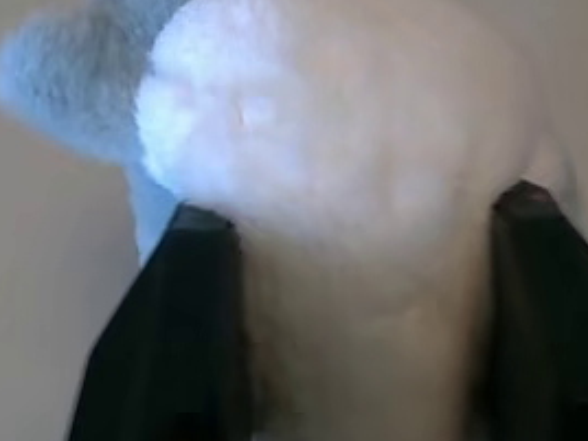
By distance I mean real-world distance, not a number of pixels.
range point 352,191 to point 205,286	2 cm
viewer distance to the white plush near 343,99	11 cm
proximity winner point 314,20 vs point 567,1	Point 314,20
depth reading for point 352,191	11 cm
